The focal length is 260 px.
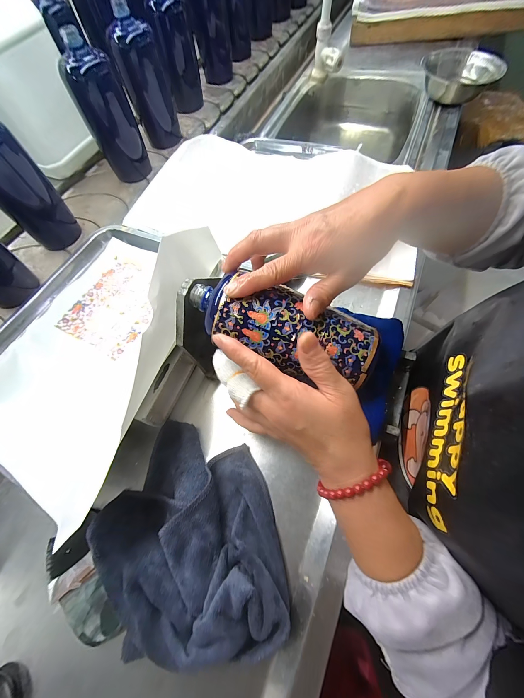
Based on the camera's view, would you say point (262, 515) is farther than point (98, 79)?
No

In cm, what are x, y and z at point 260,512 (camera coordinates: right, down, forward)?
(-0.1, 17.4, 26.7)

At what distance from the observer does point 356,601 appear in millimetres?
198

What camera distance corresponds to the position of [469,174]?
0.243m

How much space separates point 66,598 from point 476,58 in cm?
117.5

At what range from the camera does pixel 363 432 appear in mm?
199

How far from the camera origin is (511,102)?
3.633ft

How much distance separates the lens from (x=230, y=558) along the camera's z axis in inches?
9.50

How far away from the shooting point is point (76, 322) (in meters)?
0.379

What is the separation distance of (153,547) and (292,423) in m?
0.198

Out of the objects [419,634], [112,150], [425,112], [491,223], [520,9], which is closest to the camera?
[419,634]

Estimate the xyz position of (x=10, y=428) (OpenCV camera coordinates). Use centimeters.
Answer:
(-28.8, 9.3, 30.0)

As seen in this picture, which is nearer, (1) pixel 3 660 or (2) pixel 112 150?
(1) pixel 3 660

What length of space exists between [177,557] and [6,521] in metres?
0.251

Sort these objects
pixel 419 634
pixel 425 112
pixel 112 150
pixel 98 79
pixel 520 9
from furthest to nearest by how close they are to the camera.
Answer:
1. pixel 520 9
2. pixel 425 112
3. pixel 112 150
4. pixel 98 79
5. pixel 419 634

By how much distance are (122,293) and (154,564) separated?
1.126ft

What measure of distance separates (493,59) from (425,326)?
610mm

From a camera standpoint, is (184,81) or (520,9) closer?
(184,81)

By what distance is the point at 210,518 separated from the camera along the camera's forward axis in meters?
0.254

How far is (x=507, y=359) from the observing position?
0.168m

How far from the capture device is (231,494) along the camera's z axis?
11.29 inches

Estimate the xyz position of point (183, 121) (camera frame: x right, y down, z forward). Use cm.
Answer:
(-19.2, -55.8, 67.4)

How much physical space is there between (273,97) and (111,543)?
1.014 metres
